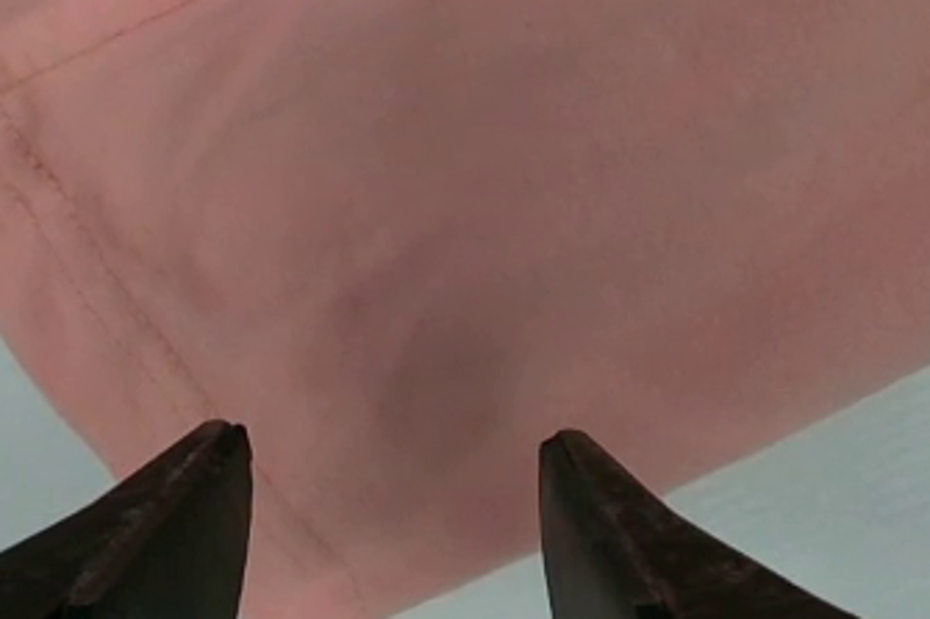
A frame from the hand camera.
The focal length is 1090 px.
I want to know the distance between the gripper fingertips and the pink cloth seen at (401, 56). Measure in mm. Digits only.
54
